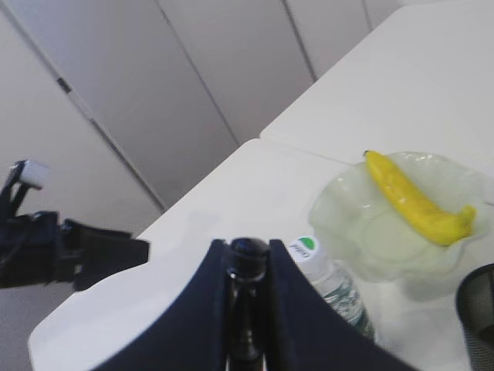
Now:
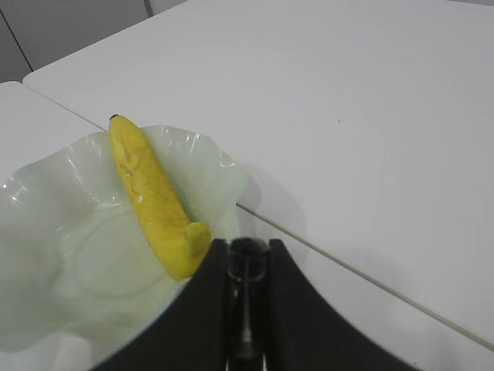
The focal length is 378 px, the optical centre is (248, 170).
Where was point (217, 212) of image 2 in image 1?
[461, 203]
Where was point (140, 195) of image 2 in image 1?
[402, 198]
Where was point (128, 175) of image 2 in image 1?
[389, 187]
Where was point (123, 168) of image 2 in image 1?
[383, 183]
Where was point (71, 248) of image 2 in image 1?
[358, 236]
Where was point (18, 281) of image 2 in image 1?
[344, 253]
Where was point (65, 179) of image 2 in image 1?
[342, 195]
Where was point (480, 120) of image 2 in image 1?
out of view
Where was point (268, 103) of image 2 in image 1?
[465, 122]
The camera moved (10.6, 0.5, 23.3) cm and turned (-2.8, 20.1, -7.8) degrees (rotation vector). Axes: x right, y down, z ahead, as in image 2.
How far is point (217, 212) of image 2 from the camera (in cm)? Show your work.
In image 1: (461, 203)
Lens distortion: small
Corrected for the turn = (461, 203) rotated by (2.8, -20.1, 7.8) degrees = (305, 198)
Shift in x = 305 - 217 = 88 px
Pixels from centre = 305 - 248 = 57 px
Depth = (focal length × move right - pixels from centre × move ahead) / shift = (378 × 10.6 - 57 × 23.3) / 88 = (4006.8 - 1328.1) / 88 = 2678.7 / 88 = 30.4 cm
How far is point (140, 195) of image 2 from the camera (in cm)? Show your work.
In image 1: (402, 198)
Lens distortion: small
Corrected for the turn = (402, 198) rotated by (2.8, -20.1, 7.8) degrees = (258, 188)
Shift in x = 258 - 140 = 118 px
Pixels from centre = 258 - 248 = 10 px
Depth = (focal length × move right - pixels from centre × move ahead) / shift = (378 × 10.6 - 10 × 23.3) / 118 = (4006.8 - 233) / 118 = 3773.8 / 118 = 32.0 cm
